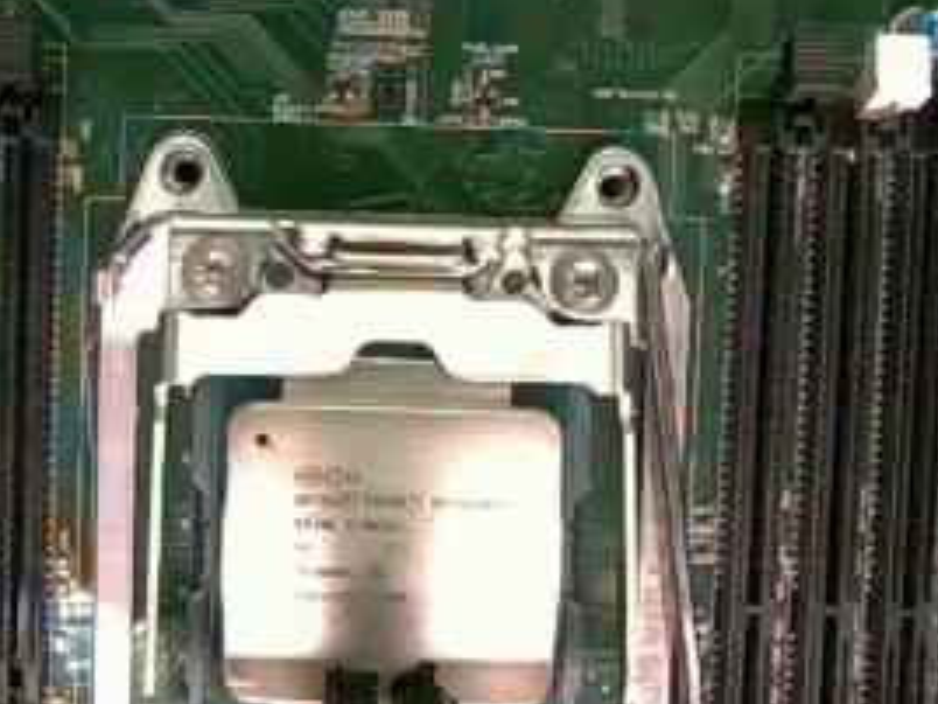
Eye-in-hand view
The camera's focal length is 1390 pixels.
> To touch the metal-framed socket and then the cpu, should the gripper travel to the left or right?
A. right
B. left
A.
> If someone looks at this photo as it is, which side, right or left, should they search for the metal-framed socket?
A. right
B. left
B.
